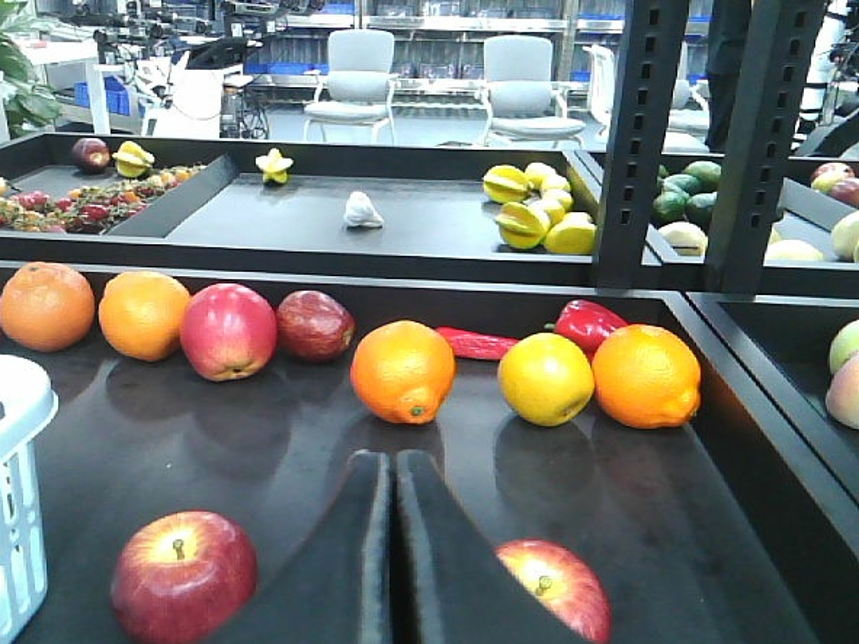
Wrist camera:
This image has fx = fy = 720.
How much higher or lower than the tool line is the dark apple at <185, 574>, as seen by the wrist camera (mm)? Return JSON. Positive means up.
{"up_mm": -189}
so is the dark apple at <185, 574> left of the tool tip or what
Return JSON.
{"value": true}
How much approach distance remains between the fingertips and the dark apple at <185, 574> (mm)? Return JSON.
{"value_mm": 209}
